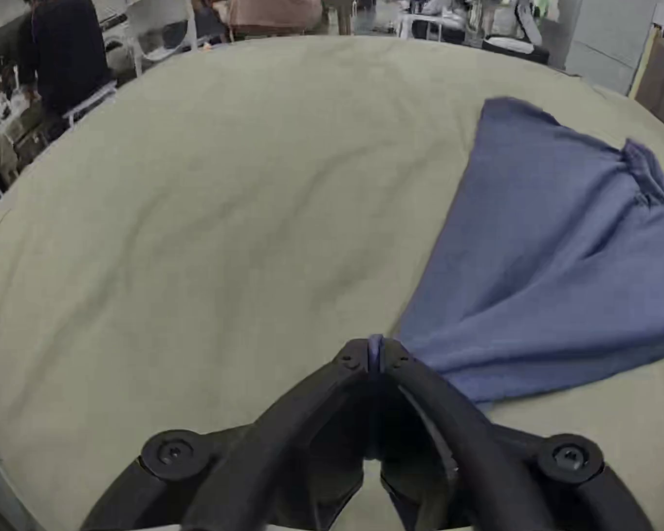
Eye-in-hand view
From where this photo was taken, how far away is the surface at (318, 110)? I need it in millimeters. Roughly is fine. Reply in plain English.
=> The surface at (318, 110) sits about 307 mm away.
For this image, determine the depth of the surface at (398, 108). I need it in millimeters. Roughly is fine. Reply in plain English.
=> Approximately 303 mm.
How far does the surface at (577, 309) lie from the point of view of this shot? I need it in millimeters. Roughly is fine. Reply in plain English.
=> I'd say 126 mm.
How much is the distance from the surface at (520, 2) to the surface at (318, 110)? I need it in millimeters. Roughly is fine. Reply in plain English.
=> Looks like 2939 mm.
150 mm — is the surface at (175, 124) closer than that to the camera? (yes/no)
=> No.
What's the depth to the surface at (276, 300)? I need it in millimeters. Roughly is fine. Reply in plain English.
=> That's 165 mm.
